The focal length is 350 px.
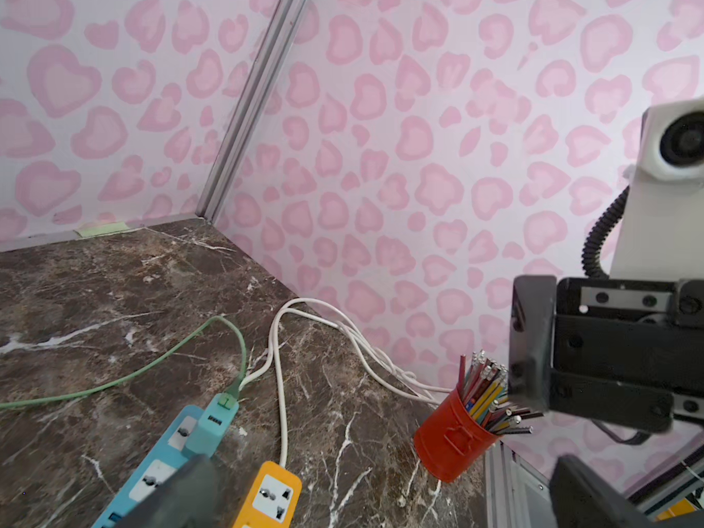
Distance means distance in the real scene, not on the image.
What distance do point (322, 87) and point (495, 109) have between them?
31.5 cm

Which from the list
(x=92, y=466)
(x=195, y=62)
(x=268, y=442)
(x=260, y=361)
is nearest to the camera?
(x=92, y=466)

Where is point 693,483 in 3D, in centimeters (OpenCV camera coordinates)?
(58.2, 35.0, 52.5)

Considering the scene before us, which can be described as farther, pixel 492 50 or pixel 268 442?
pixel 492 50

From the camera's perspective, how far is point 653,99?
1.574 feet

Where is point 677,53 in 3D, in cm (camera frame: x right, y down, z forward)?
(46.3, -27.9, 45.7)

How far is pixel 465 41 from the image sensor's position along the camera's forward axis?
1.806ft

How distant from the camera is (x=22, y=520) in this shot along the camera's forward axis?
277mm

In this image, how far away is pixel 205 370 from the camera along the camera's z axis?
0.459m

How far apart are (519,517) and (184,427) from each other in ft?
1.761

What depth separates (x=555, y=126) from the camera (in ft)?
1.748

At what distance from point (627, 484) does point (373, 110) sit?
83.2 centimetres

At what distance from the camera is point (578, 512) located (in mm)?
78

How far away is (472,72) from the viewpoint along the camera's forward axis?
55.8cm

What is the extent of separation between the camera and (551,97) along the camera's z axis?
525mm

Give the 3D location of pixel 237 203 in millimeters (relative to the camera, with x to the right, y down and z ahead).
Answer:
(-243, -120, 778)

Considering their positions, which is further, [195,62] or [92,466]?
[195,62]

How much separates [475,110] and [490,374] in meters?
0.401

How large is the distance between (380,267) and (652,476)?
2.083ft

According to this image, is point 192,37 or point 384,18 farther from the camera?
point 384,18

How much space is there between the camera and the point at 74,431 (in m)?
0.338

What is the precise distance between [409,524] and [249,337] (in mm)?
331

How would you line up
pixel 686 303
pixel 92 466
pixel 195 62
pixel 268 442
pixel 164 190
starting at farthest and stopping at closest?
pixel 164 190
pixel 195 62
pixel 268 442
pixel 92 466
pixel 686 303
